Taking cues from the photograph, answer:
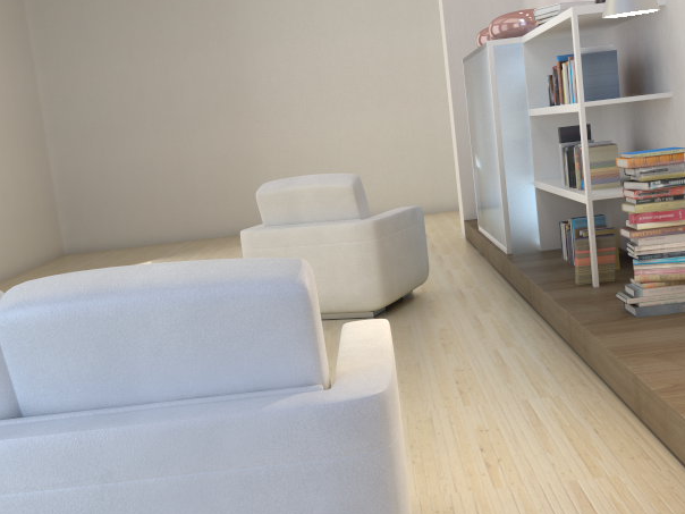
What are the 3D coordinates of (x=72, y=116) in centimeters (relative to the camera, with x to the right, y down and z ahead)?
(-326, -169, 1226)

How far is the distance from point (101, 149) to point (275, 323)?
10.8 meters

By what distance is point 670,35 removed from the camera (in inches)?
192

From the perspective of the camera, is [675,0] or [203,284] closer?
[203,284]

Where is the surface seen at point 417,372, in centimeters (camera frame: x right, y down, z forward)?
(33, 51, 444)

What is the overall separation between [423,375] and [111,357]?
2.51 metres

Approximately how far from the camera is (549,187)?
19.9 ft

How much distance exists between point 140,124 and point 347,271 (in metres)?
7.15

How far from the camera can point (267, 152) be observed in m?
12.3

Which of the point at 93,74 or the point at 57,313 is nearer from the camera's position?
the point at 57,313

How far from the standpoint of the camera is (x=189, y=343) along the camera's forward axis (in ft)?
6.64

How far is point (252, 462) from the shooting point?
1954 millimetres

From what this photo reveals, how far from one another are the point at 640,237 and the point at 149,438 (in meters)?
2.83

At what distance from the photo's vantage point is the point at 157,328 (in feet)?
6.59

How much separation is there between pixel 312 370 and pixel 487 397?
1.98 metres

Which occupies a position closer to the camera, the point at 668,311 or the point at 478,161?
the point at 668,311

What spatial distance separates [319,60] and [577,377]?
863 cm

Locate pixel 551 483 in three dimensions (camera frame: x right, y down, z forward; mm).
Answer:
(613, 665, 2920)

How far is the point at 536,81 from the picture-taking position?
6513 mm

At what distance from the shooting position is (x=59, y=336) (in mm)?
2016

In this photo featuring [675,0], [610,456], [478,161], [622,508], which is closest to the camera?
[622,508]

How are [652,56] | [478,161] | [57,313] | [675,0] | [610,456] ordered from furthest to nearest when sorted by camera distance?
[478,161] > [652,56] > [675,0] > [610,456] > [57,313]

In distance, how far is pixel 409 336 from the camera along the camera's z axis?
5226mm
